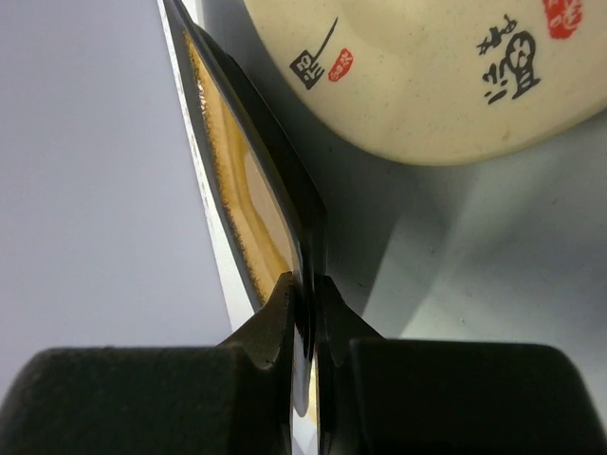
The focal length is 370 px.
**Which one is farther, camera-wise: point x=196, y=231 or point x=30, y=116? Answer in JSON.**
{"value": "point x=196, y=231"}

**Hey, which is nearer the camera, point x=570, y=36 or point x=539, y=194? Answer in JSON.**
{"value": "point x=570, y=36"}

**What is the Euclidean distance between point x=494, y=181 and point x=30, y=116? (in m) Answer in JSON.**
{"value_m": 0.320}

